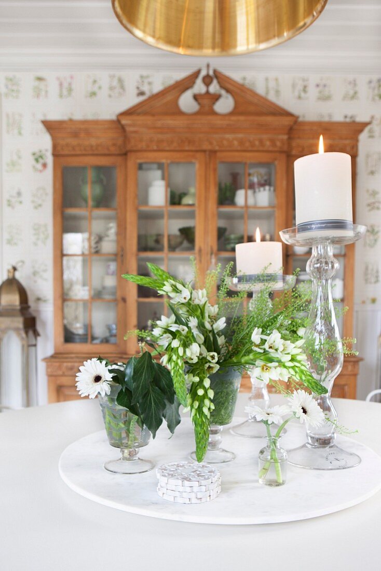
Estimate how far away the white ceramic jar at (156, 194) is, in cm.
279.7
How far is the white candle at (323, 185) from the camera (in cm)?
87.3
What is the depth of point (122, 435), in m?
0.845
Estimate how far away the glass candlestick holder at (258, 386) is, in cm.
109.0
